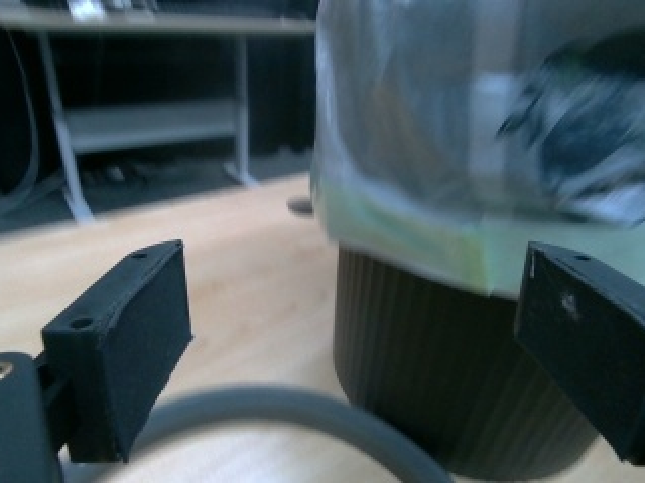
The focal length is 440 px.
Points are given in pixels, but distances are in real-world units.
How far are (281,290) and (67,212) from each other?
1638 mm

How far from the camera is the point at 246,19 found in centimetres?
151.5

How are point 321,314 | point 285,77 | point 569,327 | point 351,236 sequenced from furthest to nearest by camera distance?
1. point 285,77
2. point 321,314
3. point 351,236
4. point 569,327

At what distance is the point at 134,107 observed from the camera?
67.96 inches

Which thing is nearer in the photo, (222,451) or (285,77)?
(222,451)

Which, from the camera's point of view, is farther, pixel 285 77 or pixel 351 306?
pixel 285 77

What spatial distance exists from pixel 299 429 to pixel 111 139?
173.1cm

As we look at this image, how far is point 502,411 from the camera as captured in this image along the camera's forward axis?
22.2 centimetres

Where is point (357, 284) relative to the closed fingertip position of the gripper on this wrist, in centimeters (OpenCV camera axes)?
(1.4, 1.7, 14.3)

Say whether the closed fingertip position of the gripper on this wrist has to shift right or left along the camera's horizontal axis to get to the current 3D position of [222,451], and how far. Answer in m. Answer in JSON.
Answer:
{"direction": "left", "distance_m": 0.067}

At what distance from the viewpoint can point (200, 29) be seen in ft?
4.482

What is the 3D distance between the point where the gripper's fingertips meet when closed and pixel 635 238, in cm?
10.9

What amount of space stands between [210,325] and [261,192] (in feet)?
0.855

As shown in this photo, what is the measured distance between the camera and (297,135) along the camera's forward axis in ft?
8.143

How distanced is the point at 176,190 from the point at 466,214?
6.351ft

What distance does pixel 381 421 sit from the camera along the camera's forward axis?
0.904 feet

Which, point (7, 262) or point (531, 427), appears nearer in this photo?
point (531, 427)

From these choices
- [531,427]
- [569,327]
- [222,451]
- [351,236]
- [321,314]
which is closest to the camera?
[569,327]

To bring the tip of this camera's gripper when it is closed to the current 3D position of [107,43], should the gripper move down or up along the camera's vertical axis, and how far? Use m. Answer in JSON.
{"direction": "up", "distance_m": 0.782}

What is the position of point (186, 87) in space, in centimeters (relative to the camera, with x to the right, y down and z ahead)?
(-59.8, -67.6, 189.5)

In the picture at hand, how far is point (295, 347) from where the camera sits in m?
0.343

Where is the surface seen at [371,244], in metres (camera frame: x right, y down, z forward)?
(0.022, 0.001, 0.198)

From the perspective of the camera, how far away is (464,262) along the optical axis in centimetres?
17.5

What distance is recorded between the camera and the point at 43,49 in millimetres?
1396

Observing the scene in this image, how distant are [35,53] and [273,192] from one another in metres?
1.518

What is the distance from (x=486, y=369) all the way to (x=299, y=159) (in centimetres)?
227.2

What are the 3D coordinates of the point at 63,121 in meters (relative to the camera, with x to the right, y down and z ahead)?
(-0.939, -0.435, 1.546)
